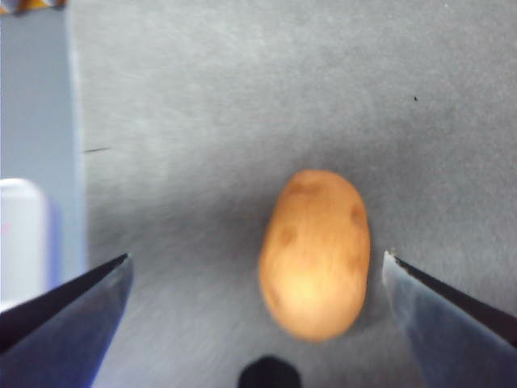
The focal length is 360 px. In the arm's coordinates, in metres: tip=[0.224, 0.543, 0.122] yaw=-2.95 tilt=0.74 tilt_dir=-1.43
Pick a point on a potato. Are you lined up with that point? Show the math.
Potato: at (315, 256)
Where the gripper would land if it went straight down: (255, 293)
Error right in the image ≈ 0.029 m
Error up in the image ≈ 0.013 m
Image right, in the arm's axes = (cos(yaw), sin(yaw)) = (cos(-2.95), sin(-2.95)) = (-0.982, -0.190)
Image up, in the arm's axes = (-sin(yaw), cos(yaw)) = (0.190, -0.982)
Move = error right × image right + error up × image up = 0.029 × (-0.982, -0.190) + 0.013 × (0.190, -0.982) = (-0.026, -0.018) m
Goal = tip + move = (0.224, 0.543) + (-0.026, -0.018) = (0.198, 0.525) m
Distance to move = √((-0.026)² + (-0.018)²) = 0.032 m
Lined up (within 0.02 m)? 0.032 ≥ 0.02, so no
